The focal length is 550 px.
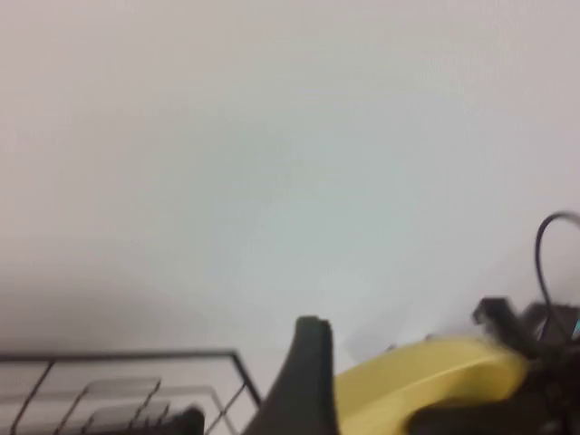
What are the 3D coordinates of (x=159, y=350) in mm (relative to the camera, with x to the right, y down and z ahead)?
(-148, 146, 638)

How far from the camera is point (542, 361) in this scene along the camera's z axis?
31.2 cm

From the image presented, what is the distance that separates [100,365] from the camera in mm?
612

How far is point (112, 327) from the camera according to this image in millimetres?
589

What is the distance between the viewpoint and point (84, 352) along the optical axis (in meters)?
0.592

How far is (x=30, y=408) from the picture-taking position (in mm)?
573

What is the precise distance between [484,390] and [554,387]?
0.149 feet

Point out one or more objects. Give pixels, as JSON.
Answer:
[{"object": "plate", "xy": [408, 390]}]

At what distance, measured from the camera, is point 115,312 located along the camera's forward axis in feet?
1.891

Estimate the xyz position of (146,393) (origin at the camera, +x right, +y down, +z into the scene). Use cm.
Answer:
(-16.9, 20.4, 66.3)

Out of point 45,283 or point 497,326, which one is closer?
point 497,326

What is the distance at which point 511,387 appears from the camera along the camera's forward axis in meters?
0.297

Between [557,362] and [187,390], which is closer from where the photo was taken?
[557,362]

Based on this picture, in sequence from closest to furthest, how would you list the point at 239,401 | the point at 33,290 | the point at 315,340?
the point at 315,340
the point at 33,290
the point at 239,401

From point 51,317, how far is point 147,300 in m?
0.094

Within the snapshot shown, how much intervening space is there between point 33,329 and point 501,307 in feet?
1.421

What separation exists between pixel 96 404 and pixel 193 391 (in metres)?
0.126

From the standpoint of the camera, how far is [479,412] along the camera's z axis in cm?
29.0
